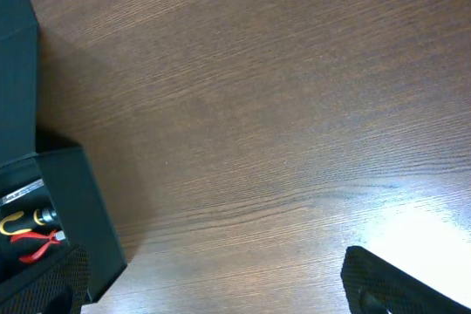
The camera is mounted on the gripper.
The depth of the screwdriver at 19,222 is 38.4cm.
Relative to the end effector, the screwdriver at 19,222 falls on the left.
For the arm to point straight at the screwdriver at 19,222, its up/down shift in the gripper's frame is 17.2cm down.
